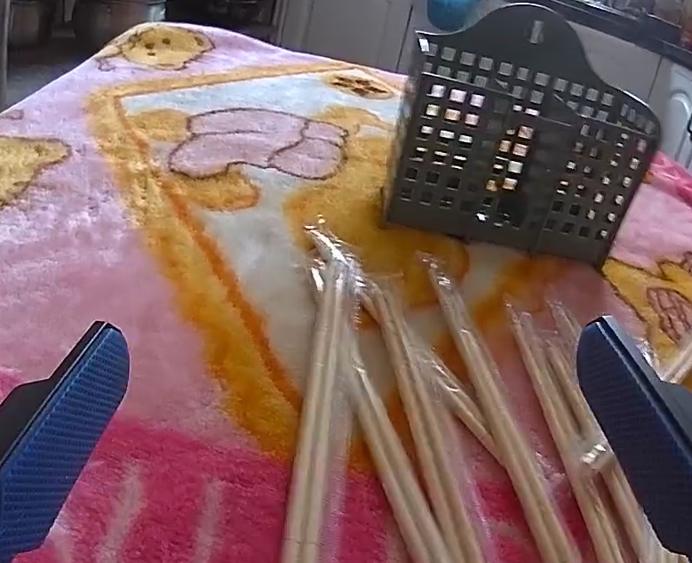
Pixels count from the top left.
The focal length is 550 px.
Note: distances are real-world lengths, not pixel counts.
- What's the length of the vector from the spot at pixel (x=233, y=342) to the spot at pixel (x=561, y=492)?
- I'd say 15.6 cm.
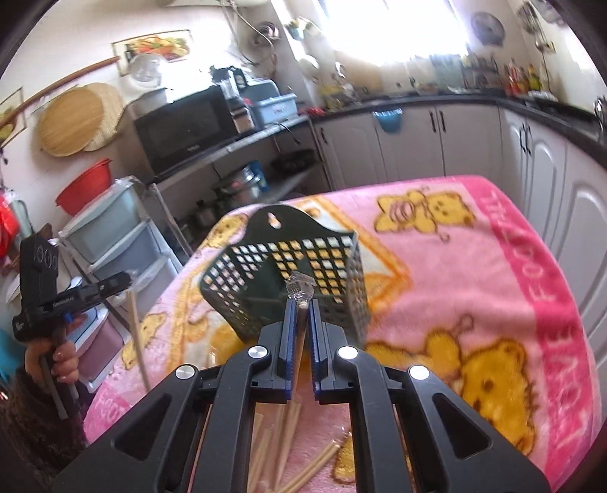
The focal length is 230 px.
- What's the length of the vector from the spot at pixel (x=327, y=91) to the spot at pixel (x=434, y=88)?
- I'd say 91.6 cm.
